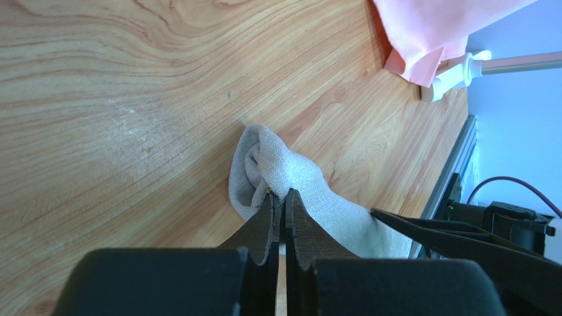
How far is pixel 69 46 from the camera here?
10.7 cm

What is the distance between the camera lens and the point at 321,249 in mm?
77

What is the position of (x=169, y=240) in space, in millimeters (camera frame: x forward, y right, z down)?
(143, -58, 40)

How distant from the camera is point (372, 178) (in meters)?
0.307

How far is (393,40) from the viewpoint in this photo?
27.4 centimetres

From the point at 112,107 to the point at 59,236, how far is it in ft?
0.180

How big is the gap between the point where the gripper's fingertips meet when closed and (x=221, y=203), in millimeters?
40

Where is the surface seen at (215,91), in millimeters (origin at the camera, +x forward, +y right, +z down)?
(155, -38, -38)

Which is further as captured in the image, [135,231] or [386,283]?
[135,231]

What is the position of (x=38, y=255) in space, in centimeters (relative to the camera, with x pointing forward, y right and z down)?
(10.6, -9.2, 3.6)

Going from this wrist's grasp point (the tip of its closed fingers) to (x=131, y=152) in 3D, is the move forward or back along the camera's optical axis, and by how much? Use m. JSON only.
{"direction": "back", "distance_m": 0.023}

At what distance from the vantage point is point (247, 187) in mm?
168

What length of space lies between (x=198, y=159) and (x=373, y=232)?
0.154 metres

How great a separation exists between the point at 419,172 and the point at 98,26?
41.7 cm

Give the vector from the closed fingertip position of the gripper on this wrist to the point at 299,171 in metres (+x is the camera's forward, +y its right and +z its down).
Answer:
(0.011, 0.009, -0.013)

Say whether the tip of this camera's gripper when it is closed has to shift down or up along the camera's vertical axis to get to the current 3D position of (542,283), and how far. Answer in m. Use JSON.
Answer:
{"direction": "down", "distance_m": 0.040}

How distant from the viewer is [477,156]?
73.4 centimetres

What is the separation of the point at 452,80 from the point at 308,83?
13.19 inches

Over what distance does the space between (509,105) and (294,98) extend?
2.165 feet

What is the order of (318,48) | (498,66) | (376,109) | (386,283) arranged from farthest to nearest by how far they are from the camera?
(498,66)
(376,109)
(318,48)
(386,283)

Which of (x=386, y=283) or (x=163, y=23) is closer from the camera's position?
(x=386, y=283)

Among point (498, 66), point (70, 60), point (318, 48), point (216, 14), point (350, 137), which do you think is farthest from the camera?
point (498, 66)

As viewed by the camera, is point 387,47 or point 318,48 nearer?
point 318,48

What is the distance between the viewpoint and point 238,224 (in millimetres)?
175

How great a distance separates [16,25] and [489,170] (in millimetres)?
908

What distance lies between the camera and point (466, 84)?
1.585ft

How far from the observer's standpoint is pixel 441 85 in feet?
1.222
